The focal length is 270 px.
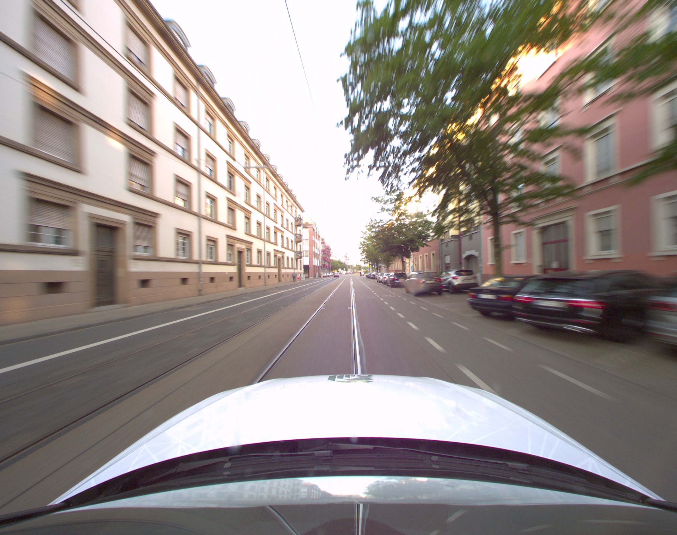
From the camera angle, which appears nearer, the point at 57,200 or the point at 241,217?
the point at 57,200

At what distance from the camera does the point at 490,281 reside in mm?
9078

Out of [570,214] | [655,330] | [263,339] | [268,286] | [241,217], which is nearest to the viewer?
[655,330]

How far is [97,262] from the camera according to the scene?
12.0 m

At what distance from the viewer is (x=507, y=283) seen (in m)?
8.31

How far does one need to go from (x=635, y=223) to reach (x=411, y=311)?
351 inches

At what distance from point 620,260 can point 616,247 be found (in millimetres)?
530

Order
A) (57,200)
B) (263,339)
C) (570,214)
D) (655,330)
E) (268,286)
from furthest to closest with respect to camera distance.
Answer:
(268,286)
(570,214)
(57,200)
(263,339)
(655,330)

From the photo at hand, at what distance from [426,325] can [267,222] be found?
30.7 meters

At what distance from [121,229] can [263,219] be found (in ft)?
68.9

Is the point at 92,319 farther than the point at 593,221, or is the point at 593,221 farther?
the point at 593,221

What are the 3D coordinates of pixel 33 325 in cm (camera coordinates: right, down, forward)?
(-941, 177, 873)

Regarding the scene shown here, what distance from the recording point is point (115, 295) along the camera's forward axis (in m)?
12.8

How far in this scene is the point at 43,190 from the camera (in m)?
9.72

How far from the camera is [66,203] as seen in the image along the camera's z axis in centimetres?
1049

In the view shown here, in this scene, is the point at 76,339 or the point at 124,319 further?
the point at 124,319

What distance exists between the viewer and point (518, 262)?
1689 centimetres

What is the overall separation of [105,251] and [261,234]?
20670mm

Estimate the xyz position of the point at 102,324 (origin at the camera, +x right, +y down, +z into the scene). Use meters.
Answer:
(-7.99, 1.92, 9.52)

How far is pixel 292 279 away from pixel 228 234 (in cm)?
2574

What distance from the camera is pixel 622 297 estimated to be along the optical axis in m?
5.44

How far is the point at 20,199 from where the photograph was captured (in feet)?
29.8

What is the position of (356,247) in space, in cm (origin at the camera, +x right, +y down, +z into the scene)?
(435, -461, 6369)
